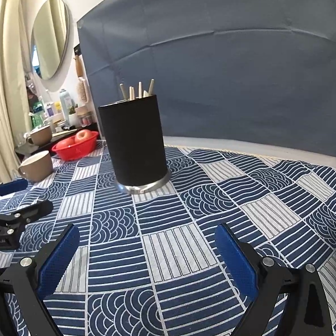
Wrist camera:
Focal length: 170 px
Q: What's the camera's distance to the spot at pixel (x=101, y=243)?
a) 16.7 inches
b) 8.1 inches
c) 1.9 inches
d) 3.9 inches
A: b
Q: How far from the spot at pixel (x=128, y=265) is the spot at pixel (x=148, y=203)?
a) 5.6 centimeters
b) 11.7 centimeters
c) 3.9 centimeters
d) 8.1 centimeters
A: b
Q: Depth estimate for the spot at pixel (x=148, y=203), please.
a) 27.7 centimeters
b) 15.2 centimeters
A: a
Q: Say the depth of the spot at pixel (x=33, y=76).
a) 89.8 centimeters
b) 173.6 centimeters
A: a
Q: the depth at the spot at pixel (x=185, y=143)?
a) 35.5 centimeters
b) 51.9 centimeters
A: b
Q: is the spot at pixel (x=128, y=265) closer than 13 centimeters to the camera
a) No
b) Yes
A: a
